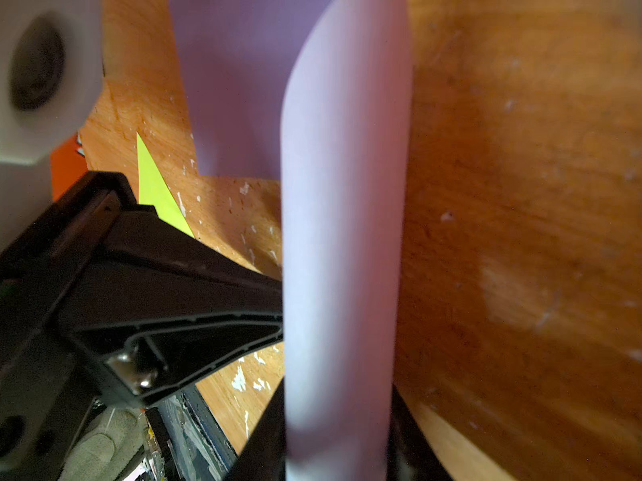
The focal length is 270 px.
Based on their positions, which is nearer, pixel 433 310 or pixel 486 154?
pixel 486 154

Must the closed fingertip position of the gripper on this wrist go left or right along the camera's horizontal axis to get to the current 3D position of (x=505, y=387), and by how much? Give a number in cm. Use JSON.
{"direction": "right", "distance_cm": 4.6}

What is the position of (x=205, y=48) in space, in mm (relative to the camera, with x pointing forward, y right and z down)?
(141, -60, -93)

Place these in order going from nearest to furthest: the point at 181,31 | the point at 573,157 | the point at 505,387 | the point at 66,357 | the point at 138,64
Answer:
the point at 573,157 < the point at 505,387 < the point at 66,357 < the point at 181,31 < the point at 138,64

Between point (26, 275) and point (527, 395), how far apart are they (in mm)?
154

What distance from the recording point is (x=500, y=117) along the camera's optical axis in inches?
2.33

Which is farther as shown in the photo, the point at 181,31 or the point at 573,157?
the point at 181,31

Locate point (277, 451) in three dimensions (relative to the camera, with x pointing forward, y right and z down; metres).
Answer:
(0.067, -0.010, 0.048)

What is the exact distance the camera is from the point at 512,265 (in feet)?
0.212

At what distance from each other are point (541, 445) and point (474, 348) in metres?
0.027

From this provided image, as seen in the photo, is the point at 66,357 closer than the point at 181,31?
Yes

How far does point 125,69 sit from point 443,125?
0.952ft

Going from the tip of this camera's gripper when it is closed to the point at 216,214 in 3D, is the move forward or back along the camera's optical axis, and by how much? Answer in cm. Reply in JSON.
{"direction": "forward", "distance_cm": 8.6}

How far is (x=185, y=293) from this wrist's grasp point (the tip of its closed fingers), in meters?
0.064

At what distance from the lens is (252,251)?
0.158 m

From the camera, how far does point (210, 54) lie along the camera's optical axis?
139 millimetres

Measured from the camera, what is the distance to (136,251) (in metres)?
0.105

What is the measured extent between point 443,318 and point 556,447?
0.039 metres

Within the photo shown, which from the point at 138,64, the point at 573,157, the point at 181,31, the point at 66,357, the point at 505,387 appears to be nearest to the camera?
the point at 573,157

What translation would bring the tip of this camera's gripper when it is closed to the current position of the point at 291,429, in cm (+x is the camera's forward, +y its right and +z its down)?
(-2.8, -1.2, -0.5)

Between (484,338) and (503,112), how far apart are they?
0.055 meters

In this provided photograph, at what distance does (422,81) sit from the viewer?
0.227ft

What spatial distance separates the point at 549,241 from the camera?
0.058m

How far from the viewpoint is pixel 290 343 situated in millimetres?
65

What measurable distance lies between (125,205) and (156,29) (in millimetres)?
130

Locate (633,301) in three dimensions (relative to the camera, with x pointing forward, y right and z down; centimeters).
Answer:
(5.1, 6.2, 1.1)

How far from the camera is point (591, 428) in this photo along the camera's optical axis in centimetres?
6.1
